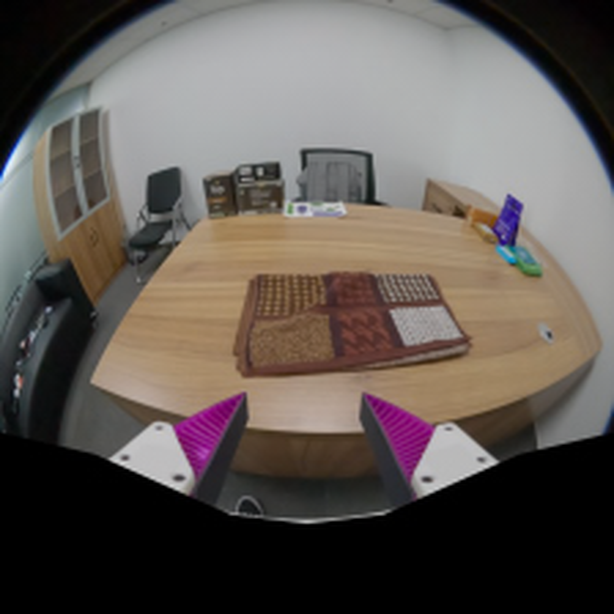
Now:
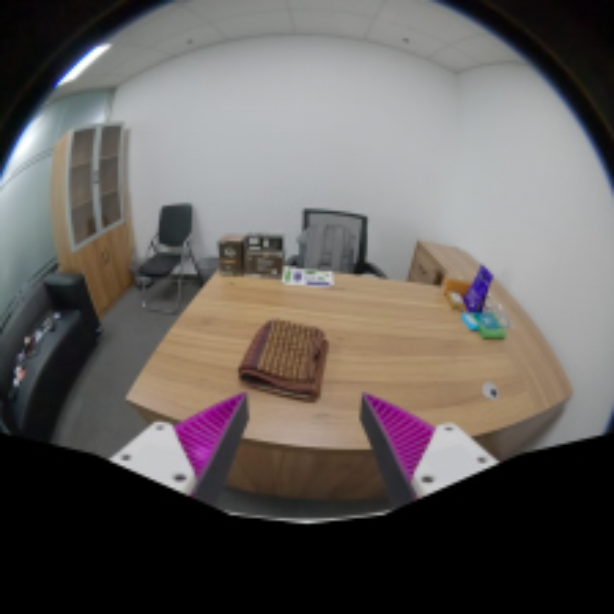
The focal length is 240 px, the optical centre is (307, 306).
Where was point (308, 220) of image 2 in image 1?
[306, 160]
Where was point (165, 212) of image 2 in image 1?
[152, 180]
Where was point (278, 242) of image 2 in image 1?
[274, 169]
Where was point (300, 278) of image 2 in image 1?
[305, 210]
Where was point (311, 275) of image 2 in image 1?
[317, 207]
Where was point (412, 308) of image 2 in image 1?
[443, 237]
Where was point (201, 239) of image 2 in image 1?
[192, 201]
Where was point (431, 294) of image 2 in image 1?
[458, 226]
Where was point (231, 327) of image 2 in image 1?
[222, 270]
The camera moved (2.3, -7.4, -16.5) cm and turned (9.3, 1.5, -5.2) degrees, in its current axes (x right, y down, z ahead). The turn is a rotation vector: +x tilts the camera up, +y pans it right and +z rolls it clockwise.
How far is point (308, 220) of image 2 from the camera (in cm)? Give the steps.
Same point in image 1: (306, 160)
Lens distortion: too large to triangulate
Estimated depth ≈ 141.9 cm
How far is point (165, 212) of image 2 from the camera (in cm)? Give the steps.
Same point in image 1: (152, 180)
Lens distortion: too large to triangulate
Estimated depth ≈ 177.8 cm
